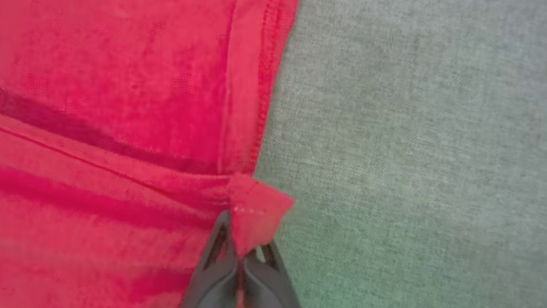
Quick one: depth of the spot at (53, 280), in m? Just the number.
0.12

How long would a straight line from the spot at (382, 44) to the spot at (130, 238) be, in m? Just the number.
0.13

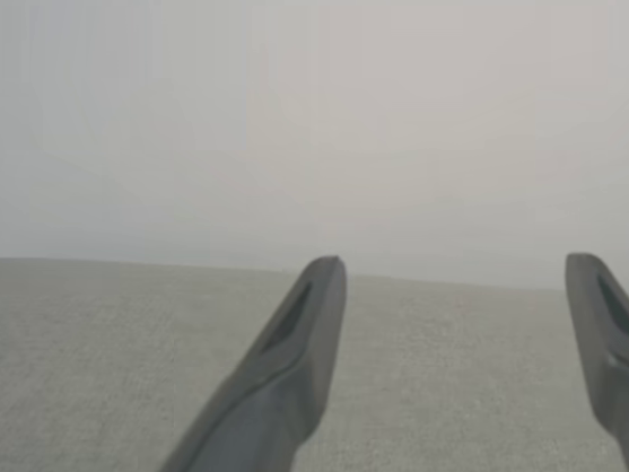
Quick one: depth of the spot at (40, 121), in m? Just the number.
0.61

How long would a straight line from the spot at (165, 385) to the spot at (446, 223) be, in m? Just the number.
0.38

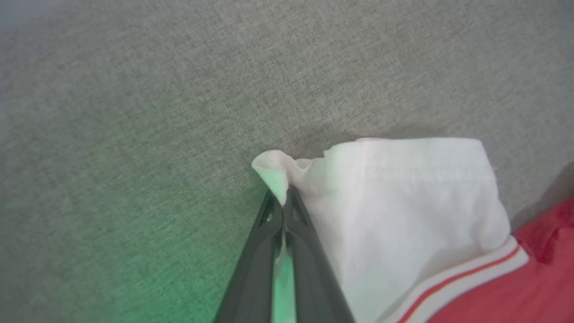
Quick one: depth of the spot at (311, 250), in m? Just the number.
0.07

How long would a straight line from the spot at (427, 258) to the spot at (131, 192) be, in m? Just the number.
0.15

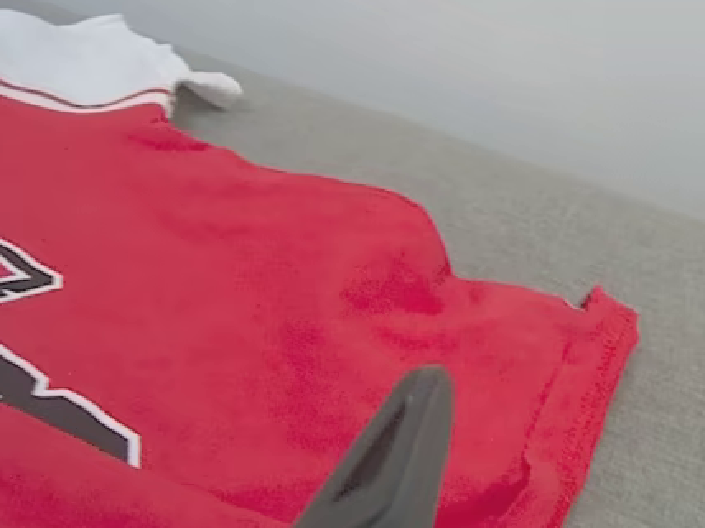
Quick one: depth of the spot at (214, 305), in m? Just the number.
0.30

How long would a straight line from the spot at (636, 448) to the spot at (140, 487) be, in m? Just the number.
0.15

